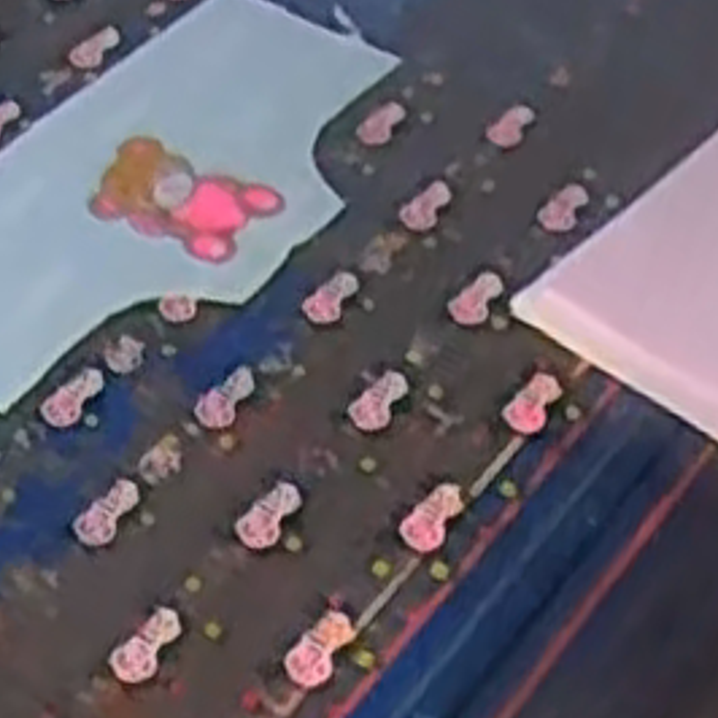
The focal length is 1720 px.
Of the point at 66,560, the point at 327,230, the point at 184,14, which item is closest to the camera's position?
the point at 66,560

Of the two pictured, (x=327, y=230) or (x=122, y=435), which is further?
(x=327, y=230)

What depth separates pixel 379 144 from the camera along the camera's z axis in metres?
0.838

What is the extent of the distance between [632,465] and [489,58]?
0.292 m

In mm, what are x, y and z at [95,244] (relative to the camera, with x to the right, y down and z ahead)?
(-120, -52, 778)

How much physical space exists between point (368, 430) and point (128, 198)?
17.9cm

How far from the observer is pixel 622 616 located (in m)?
0.677

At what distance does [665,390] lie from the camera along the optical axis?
72.7cm

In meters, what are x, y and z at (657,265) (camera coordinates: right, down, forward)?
(0.118, -0.037, 0.698)

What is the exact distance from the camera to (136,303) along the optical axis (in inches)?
29.83

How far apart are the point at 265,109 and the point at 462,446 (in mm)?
237

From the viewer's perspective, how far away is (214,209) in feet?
2.627

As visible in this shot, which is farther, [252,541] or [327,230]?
[327,230]

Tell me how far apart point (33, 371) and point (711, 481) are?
283 mm

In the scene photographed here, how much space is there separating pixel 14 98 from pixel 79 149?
5.5 centimetres

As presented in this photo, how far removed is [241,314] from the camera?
751mm

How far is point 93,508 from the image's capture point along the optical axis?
668mm

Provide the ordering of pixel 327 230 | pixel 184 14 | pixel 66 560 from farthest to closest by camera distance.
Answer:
pixel 184 14, pixel 327 230, pixel 66 560

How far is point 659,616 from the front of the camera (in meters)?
0.682

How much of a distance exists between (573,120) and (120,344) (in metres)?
0.271

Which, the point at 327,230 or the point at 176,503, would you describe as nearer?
the point at 176,503

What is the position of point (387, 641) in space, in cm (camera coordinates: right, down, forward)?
(1.0, 10.4, 64.1)

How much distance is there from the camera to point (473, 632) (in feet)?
2.135
